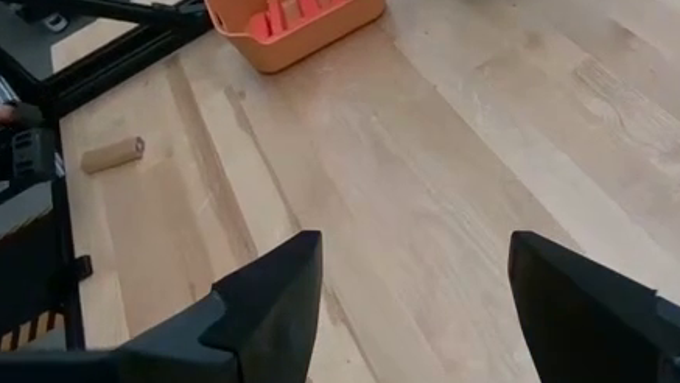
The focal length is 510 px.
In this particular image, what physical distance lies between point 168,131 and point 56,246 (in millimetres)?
176

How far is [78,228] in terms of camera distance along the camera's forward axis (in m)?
0.584

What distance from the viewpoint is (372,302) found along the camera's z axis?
0.421m

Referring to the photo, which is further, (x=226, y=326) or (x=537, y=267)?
(x=537, y=267)

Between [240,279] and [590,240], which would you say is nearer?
[240,279]

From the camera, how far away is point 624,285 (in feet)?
0.245

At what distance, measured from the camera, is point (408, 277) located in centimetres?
42.1

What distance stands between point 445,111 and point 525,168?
103mm

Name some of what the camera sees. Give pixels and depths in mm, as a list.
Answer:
- tan block [115,156]: 609 mm

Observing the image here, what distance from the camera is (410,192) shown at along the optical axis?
0.461m

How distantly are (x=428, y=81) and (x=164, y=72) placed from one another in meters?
0.371

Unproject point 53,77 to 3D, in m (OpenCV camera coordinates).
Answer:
(-0.399, -0.161, 0.719)

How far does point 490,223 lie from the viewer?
419mm

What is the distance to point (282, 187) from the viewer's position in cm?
51.4

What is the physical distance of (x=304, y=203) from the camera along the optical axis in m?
0.496

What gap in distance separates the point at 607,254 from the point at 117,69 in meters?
0.637

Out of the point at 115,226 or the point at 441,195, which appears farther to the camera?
the point at 115,226

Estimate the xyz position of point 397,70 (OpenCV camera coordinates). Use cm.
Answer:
(6.3, -13.2, 54.2)
